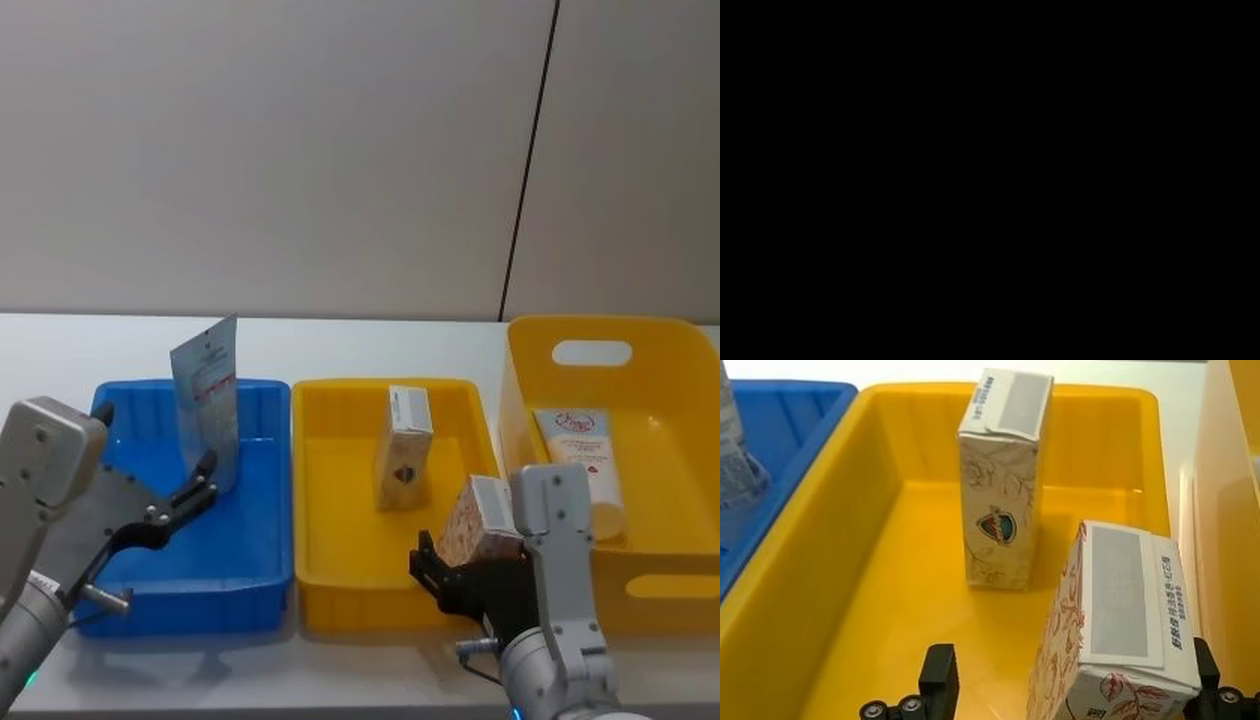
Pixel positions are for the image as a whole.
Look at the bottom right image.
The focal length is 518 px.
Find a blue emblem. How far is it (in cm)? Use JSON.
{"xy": [999, 526], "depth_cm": 24.1}
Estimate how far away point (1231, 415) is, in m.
0.201
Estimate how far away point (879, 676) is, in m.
0.250
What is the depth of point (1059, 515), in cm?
32.1
